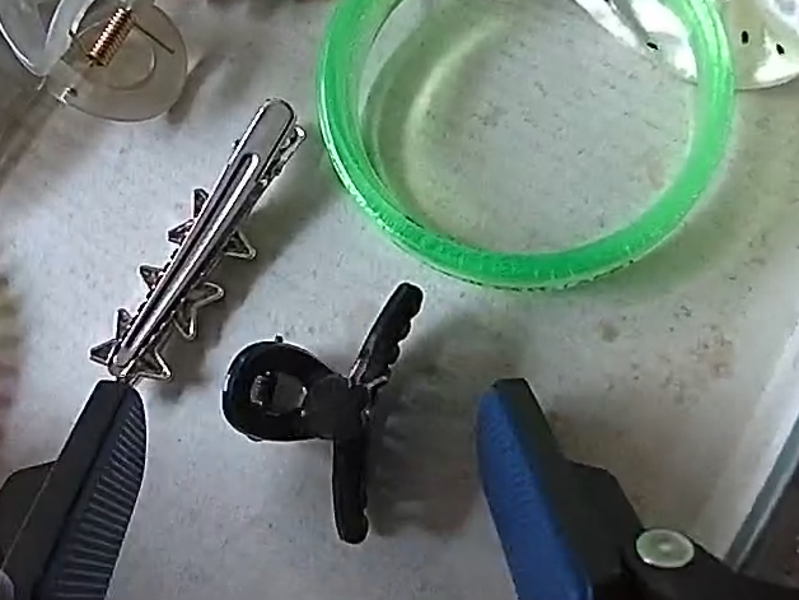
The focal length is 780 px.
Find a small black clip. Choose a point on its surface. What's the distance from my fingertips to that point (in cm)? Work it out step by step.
Where the fingertips would meet: at (314, 418), depth ~ 12.9 cm
Small black clip: at (281, 394), depth ~ 12.7 cm
Forward = object depth - fingertip depth = 12.7 - 12.9 = -0.2 cm
Right of the fingertips ~ -0.5 cm
Down from the fingertips ~ -0.5 cm
Straight-line distance = sqrt(forward**2 + right**2 + down**2) = sqrt((-0.2)**2 + (-0.5)**2 + (-0.5)**2) = 0.7 cm
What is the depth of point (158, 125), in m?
0.17
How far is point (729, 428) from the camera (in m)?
0.12
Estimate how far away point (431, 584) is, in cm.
12.1
